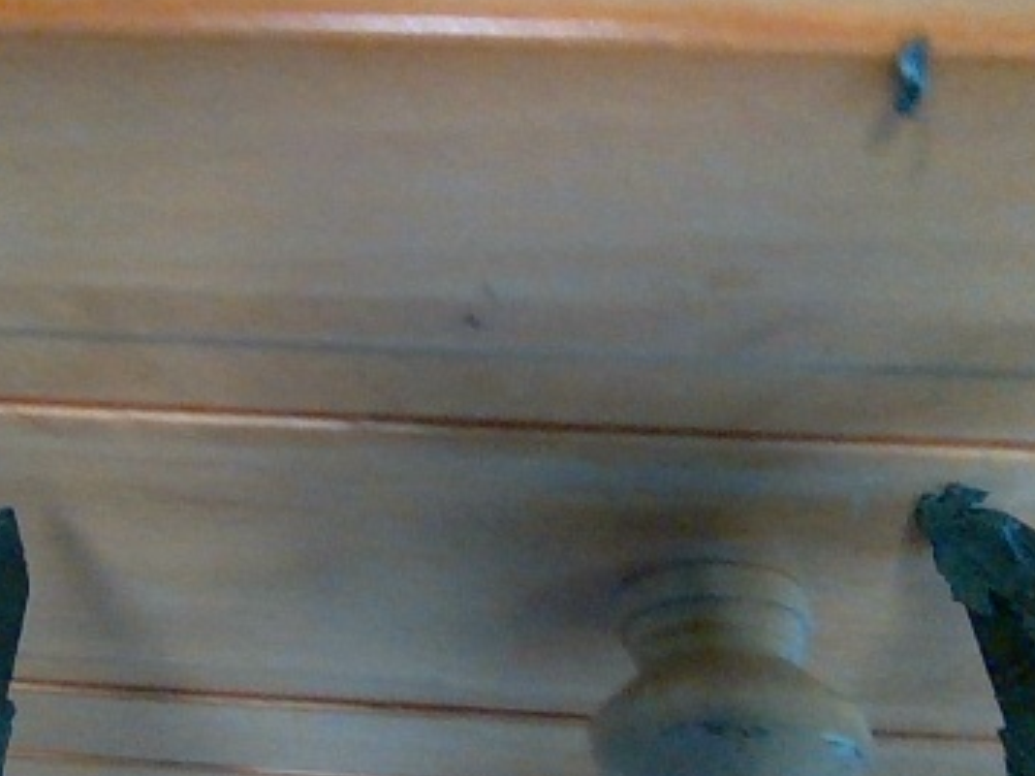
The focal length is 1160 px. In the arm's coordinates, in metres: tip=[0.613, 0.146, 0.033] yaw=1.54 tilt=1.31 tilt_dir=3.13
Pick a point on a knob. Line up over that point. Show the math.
Knob: at (731, 698)
Where the gripper would land: (470, 535)
Offset right in the image ≈ 0.021 m
Offset up in the image ≈ -0.010 m
Image right, in the arm's axes = (cos(yaw), sin(yaw)) = (cos(1.54), sin(1.54)) = (0.031, 1.000)
Image up, in the arm's axes = (-sin(yaw), cos(yaw)) = (-1.000, 0.031)
Move = offset right × image right + offset up × image up = 0.021 × (0.031, 1.000) + (-0.010) × (-1.000, 0.031) = (0.011, 0.021) m
Target = tip + move = (0.613, 0.146) + (0.011, 0.021) = (0.624, 0.167) m
Length of the move = √(0.011² + 0.021²) = 0.024 m
Lined up before the move (within 0.02 m)? 0.024 ≥ 0.02, so no
